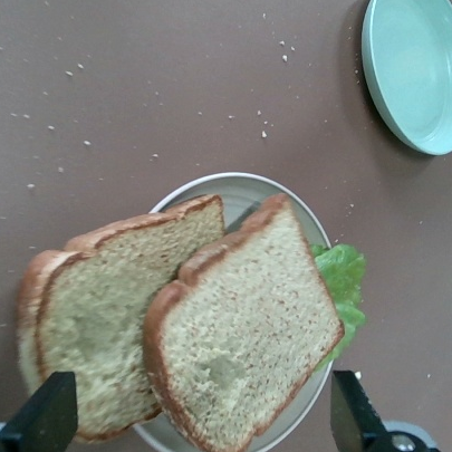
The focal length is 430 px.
Operator: In the robot's wrist image, does the tool tip move up or down to aim at the round beige plate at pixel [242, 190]?
Robot: up
Operator: Tell me whether the green lettuce leaf at pixel [342, 265] is above or below the gripper axis in the wrist view, and how far.
Robot: up by 0.4 inches
Operator: Does reaching the green lettuce leaf at pixel [342, 265] mean moving the hand left or right?
Robot: right
Operator: Given the gripper's current pointing direction, how far ahead of the fingertips is the round beige plate?
Robot: 6.2 inches
Operator: Is the round beige plate left or right of the robot hand?
Robot: right
Operator: What is the lateral distance, with direction, from the gripper tips to the slice at pixel [242, 328]?
Robot: right by 0.6 inches
Operator: What advance is still needed to bring the fingertips level with the green lettuce leaf at pixel [342, 265]?
Robot: 6.8 inches
